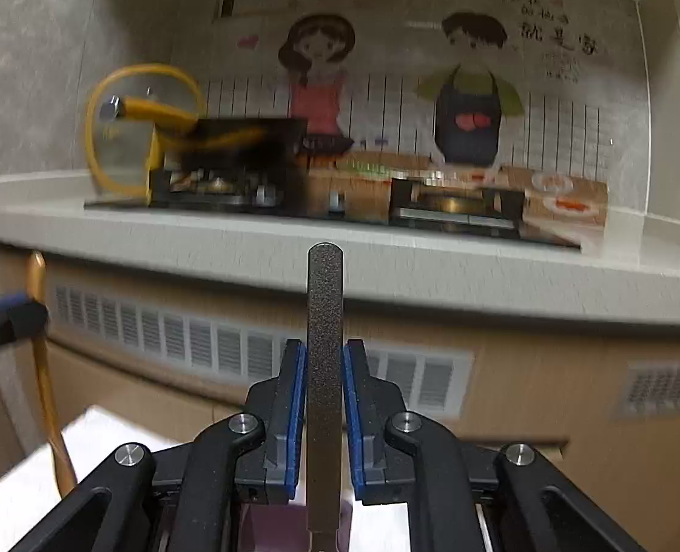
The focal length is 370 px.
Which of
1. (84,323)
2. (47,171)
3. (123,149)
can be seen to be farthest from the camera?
(123,149)

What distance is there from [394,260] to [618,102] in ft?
2.969

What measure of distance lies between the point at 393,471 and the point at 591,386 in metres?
0.380

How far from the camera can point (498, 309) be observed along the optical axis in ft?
1.016

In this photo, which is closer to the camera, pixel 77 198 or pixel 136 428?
pixel 136 428

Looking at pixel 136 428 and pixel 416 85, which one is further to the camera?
pixel 416 85

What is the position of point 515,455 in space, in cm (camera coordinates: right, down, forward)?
(3.9, 4.1, 7.0)

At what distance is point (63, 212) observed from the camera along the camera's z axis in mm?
387

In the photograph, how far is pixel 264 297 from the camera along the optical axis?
1.226 ft

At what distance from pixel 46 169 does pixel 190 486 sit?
801mm

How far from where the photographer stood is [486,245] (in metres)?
0.306

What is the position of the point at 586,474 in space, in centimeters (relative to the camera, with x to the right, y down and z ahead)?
(32.3, 26.4, 36.0)

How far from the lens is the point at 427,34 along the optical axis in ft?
2.542

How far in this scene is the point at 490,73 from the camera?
0.777 meters

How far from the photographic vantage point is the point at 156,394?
0.445 meters

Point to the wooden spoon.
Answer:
(47, 387)

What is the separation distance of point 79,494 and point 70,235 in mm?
450

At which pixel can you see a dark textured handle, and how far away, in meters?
[324, 387], 0.104 meters

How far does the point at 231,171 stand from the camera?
2.098ft

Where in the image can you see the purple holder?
(278, 538)
